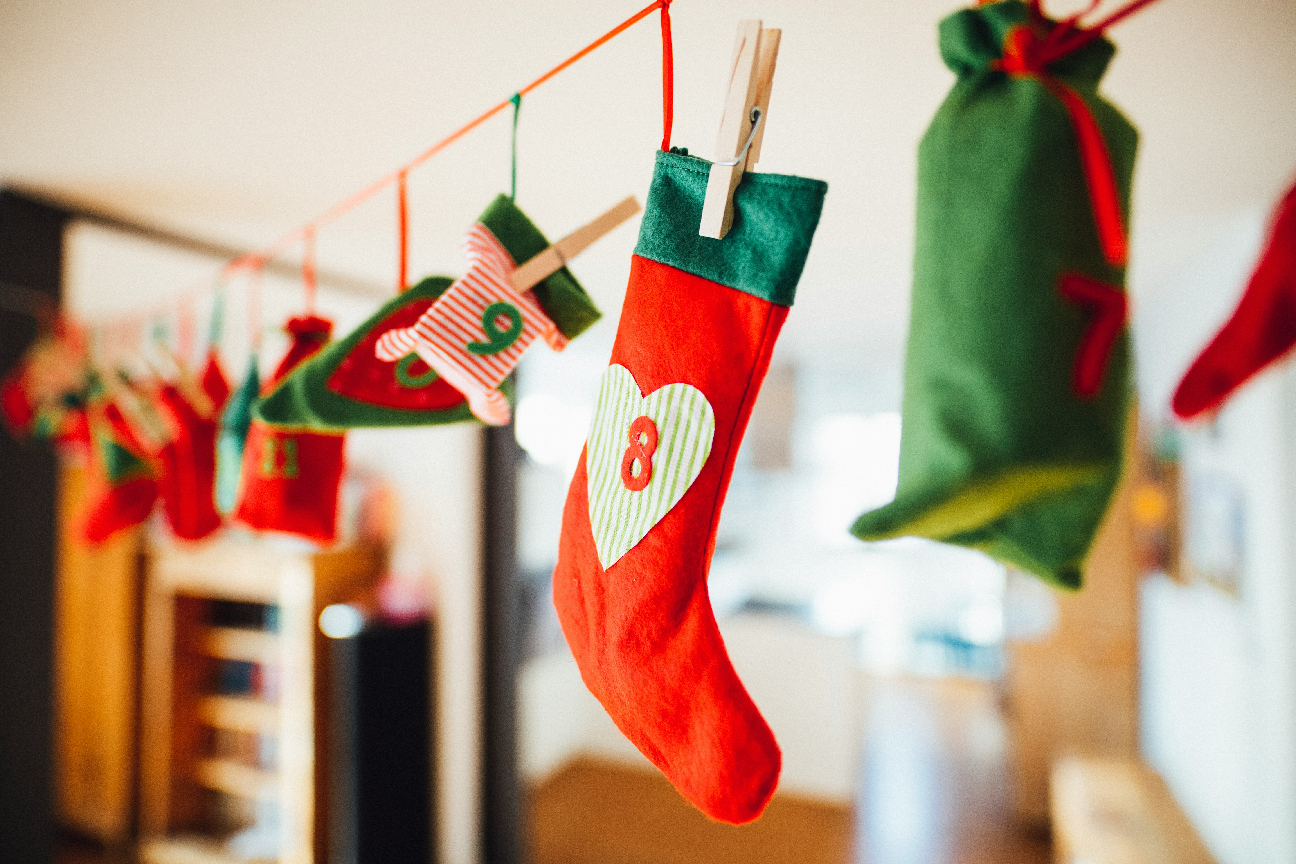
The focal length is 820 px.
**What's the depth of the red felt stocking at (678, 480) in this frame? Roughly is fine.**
10 in

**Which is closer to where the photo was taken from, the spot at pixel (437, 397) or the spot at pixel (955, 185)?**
The spot at pixel (955, 185)

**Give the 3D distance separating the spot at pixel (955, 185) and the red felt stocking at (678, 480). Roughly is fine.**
4 in

